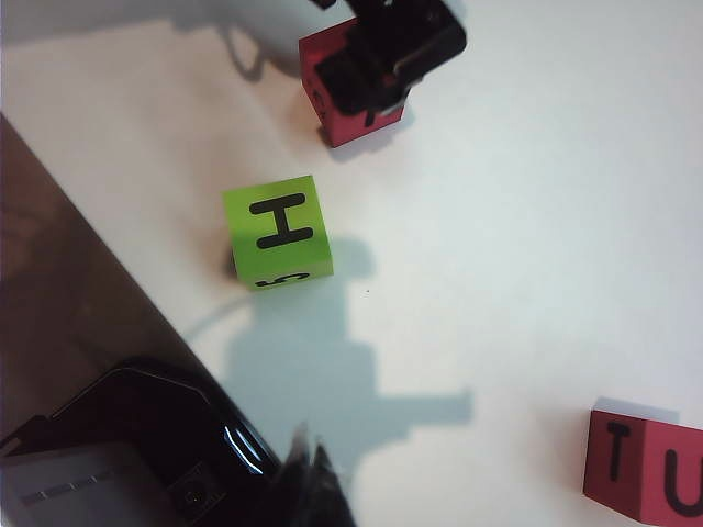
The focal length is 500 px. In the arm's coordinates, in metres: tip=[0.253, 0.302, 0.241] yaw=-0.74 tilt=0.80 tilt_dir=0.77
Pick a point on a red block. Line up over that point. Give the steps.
Red block: pixel (643, 461)
Where the gripper would land: (322, 408)
Offset right in the picture ≈ 0.163 m
Offset up in the picture ≈ -0.019 m
Picture right, in the arm's axes = (cos(yaw), sin(yaw)) = (cos(-0.74), sin(-0.74)) = (0.738, -0.674)
Picture up, in the arm's axes = (-sin(yaw), cos(yaw)) = (0.674, 0.738)
Move = offset right × picture right + offset up × picture up = 0.163 × (0.738, -0.674) + (-0.019) × (0.674, 0.738) = (0.107, -0.124) m
Goal = tip + move = (0.253, 0.302) + (0.107, -0.124) = (0.360, 0.178) m
Length of the move = √(0.107² + (-0.124)²) = 0.164 m
Lined up before moving (within 0.02 m)? 0.164 ≥ 0.02, so no
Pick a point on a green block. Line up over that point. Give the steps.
Green block: pixel (275, 219)
Where the gripper would land: (322, 408)
Offset right in the picture ≈ -0.029 m
Offset up in the picture ≈ 0.100 m
Picture right, in the arm's axes = (cos(yaw), sin(yaw)) = (cos(-0.74), sin(-0.74)) = (0.738, -0.674)
Picture up, in the arm's axes = (-sin(yaw), cos(yaw)) = (0.674, 0.738)
Move = offset right × picture right + offset up × picture up = -0.029 × (0.738, -0.674) + 0.100 × (0.674, 0.738) = (0.046, 0.093) m
Goal = tip + move = (0.253, 0.302) + (0.046, 0.093) = (0.299, 0.395) m
Length of the move = √(0.046² + 0.093²) = 0.104 m
Lined up before moving (within 0.02 m)? 0.104 ≥ 0.02, so no
